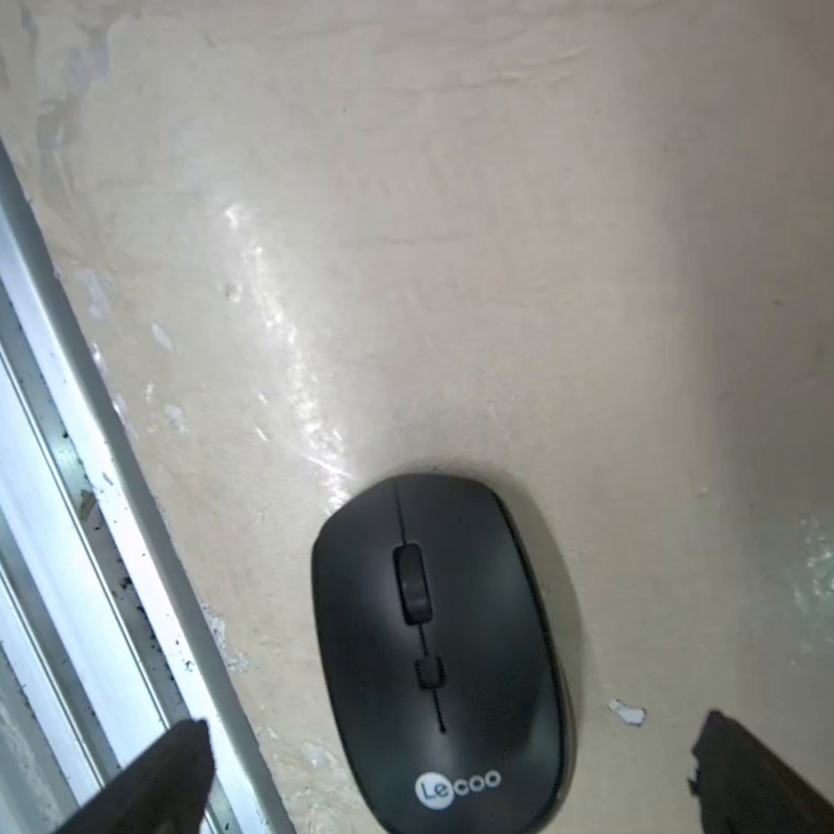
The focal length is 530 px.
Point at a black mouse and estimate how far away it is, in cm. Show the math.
Position in the image: (437, 654)
Endpoints: (329, 697), (549, 635)
Span in pixels = √((549 − 329)² + (697 − 635)²) = 229 px
True span ≈ 5.7 cm
Distance from the camera = focal length × true span / span in pixels = 530 × 5.7 / 229 = 13.2 cm
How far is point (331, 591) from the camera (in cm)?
13.3
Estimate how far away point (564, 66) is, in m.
0.13
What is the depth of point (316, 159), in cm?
13.4
